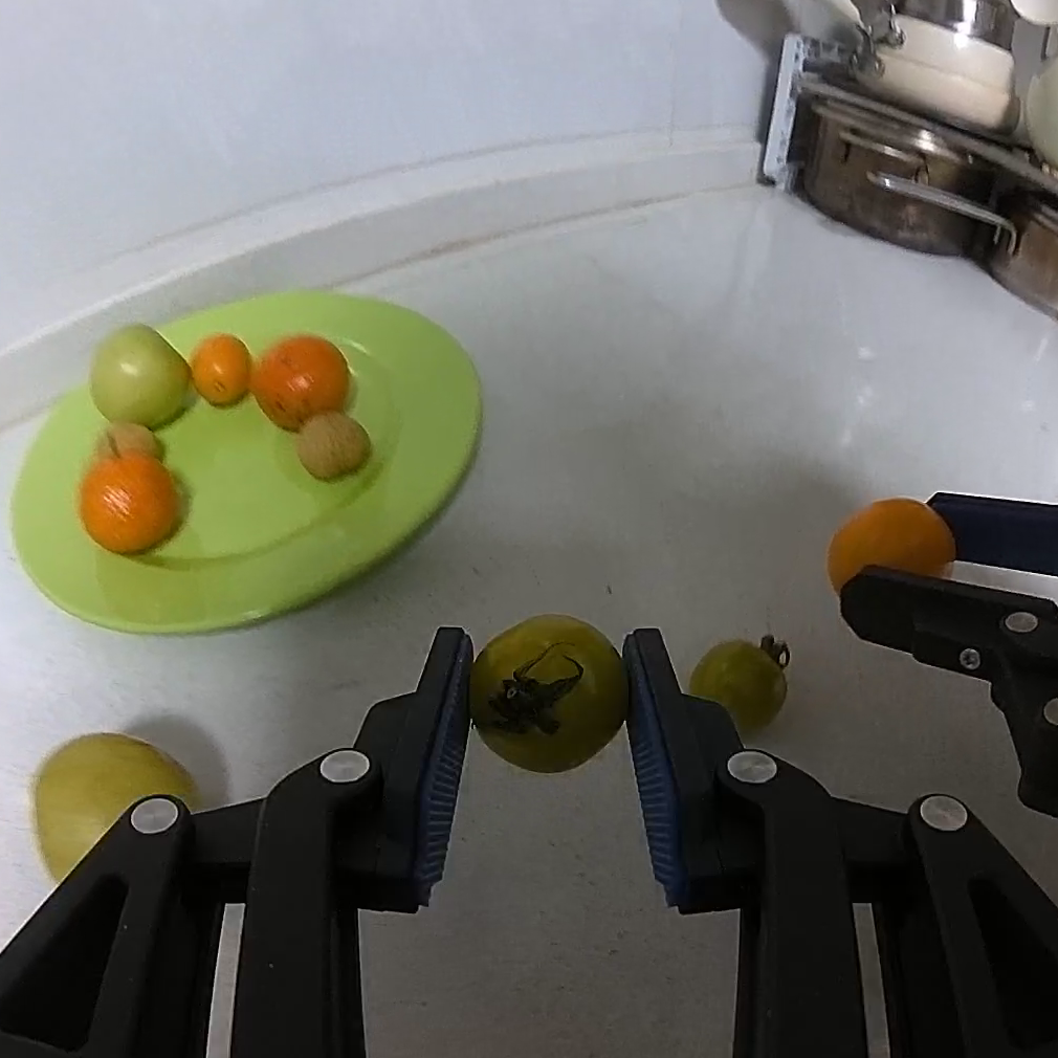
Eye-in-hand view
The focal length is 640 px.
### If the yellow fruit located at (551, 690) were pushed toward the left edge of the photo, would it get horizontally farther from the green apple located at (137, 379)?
No.

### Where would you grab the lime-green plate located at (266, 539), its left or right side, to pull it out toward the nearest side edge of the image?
Left.

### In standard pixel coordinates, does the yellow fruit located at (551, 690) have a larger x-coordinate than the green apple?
Yes.

